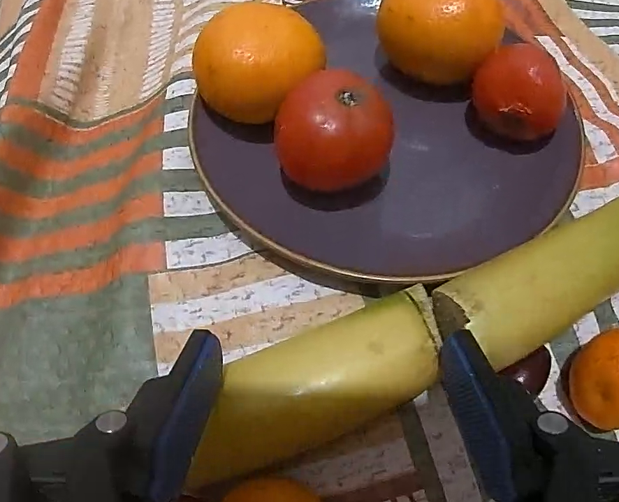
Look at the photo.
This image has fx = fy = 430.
What's the distance from my viewpoint to the plate at (474, 225)? Reply in plain English.
Answer:
Along the camera's viewing axis, the plate at (474, 225) is 16.9 centimetres out.
So how far away from us is the smaller red fruit at (519, 92) in this picture? Reply in plain English.
Answer:
The distance from the camera to the smaller red fruit at (519, 92) is 16.0 centimetres.
How far is the point at (440, 26) from me, looking through this camera? Reply in plain English.
Answer:
The range from the camera to the point at (440, 26) is 17.3 centimetres.
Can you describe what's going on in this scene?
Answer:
A dark purple plate holding orange citrus fruits and red tomato-like fruits sits on a patterned cloth. In front of it are thick yellow-green stalk-like pieces, with more round fruit lying around them. Two dark gripper fingers reach in from the bottom of the view.
need distance the smaller red fruit at (519, 92) to the spot at (133, 345)
Reply in plain English.
Answer:
Measured in 3D, the distance from the smaller red fruit at (519, 92) to the spot at (133, 345) is 19.2 centimetres.
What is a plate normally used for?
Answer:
A plate is normally used for holding or serving food.
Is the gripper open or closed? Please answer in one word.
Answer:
Open
